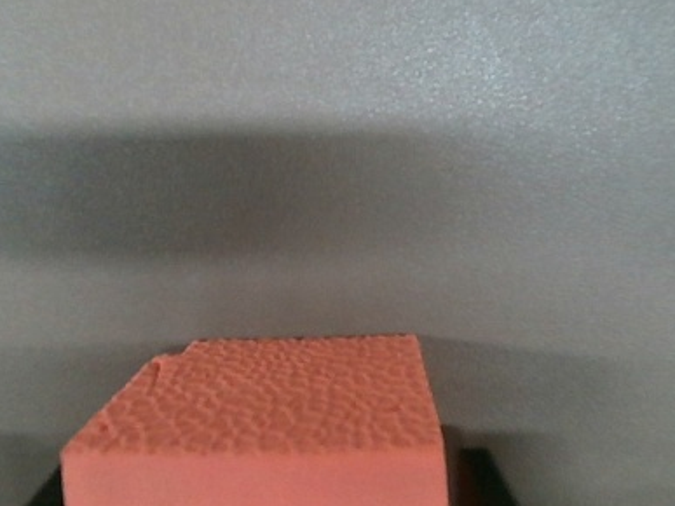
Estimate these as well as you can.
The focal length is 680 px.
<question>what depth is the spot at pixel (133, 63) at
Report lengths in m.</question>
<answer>0.143 m</answer>
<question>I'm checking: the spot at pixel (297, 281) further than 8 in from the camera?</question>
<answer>no</answer>
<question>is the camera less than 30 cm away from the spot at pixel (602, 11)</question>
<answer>yes</answer>
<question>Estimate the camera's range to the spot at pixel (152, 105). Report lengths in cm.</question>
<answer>14.5 cm</answer>
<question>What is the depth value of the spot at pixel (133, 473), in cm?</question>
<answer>10.0 cm</answer>
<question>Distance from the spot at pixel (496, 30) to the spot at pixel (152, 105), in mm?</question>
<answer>75 mm</answer>
